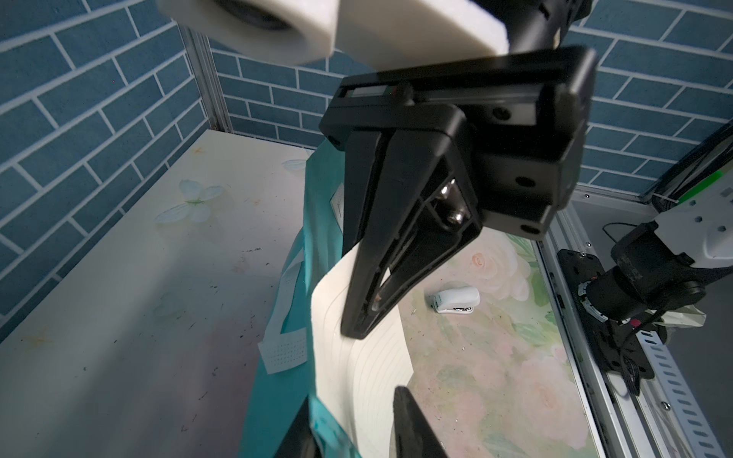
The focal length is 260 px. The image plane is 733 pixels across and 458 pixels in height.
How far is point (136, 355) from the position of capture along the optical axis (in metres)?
0.30

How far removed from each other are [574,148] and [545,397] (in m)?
0.37

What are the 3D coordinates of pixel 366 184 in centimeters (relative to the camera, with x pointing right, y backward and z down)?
(0.3, -9.8, -2.2)

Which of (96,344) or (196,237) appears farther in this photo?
(196,237)

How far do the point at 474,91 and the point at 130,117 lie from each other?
1.843 feet

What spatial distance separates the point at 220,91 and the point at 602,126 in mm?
806

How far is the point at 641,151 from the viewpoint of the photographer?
0.55 meters

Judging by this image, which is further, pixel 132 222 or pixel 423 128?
pixel 132 222

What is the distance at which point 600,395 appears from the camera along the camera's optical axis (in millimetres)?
334

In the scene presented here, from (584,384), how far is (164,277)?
59.9cm

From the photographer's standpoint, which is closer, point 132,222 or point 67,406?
point 67,406

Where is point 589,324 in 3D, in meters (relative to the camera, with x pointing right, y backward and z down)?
(0.347, -0.384, 0.109)

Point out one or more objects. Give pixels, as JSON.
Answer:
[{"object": "receipt", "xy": [369, 369]}]

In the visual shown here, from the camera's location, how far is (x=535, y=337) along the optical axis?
1.217 feet

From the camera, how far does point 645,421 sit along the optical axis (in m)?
0.33

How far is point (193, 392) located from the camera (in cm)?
28.9

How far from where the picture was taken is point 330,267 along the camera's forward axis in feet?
0.38

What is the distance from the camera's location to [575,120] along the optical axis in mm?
72
